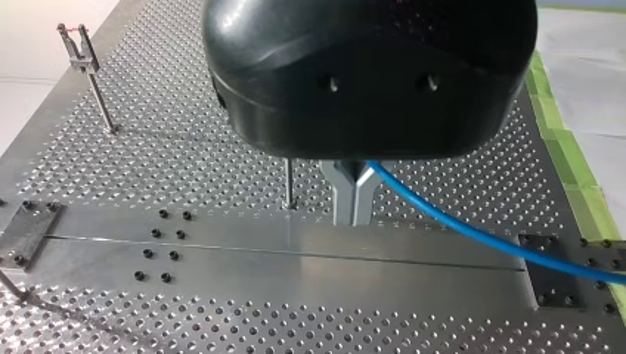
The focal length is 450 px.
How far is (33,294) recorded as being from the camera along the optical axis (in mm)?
494

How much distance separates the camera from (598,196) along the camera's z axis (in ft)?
2.026

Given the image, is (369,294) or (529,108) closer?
(369,294)

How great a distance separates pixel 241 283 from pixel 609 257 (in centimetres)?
44.4

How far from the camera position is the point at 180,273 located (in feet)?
1.700

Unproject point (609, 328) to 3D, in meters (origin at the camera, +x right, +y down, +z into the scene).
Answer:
(0.317, 0.154, 0.488)

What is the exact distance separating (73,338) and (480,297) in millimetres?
439

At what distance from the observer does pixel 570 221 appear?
1.919 ft

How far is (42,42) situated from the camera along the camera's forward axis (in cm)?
174.6

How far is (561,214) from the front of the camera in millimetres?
594

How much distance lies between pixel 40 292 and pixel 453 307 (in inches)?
17.99

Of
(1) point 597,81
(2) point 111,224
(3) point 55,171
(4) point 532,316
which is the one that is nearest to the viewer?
(4) point 532,316

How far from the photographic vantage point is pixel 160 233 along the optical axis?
554 millimetres

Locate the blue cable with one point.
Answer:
(459,224)

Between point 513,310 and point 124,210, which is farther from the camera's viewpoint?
point 124,210

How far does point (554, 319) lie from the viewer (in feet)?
1.618

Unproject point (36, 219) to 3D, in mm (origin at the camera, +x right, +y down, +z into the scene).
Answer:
(-347, 40, 558)

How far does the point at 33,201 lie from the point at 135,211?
13.1 cm
